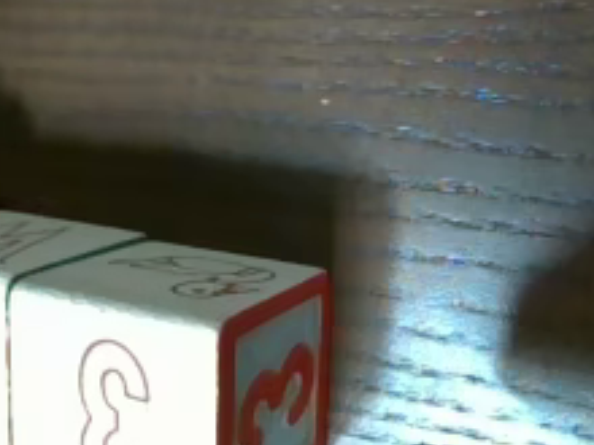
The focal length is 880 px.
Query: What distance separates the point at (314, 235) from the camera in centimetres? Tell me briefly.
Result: 12.3 cm or so.
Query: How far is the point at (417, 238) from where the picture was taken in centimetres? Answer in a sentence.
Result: The camera is 11.6 cm from the point at (417, 238).
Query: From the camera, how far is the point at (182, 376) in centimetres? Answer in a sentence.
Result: That's 9.8 cm.
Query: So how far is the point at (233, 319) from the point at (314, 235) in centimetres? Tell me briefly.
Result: Close to 2.7 cm.
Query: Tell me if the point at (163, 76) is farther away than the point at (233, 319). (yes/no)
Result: Yes.
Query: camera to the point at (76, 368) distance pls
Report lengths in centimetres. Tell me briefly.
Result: Roughly 10.5 cm from the viewpoint.
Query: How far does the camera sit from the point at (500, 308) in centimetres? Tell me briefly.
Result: Maybe 11.2 cm.
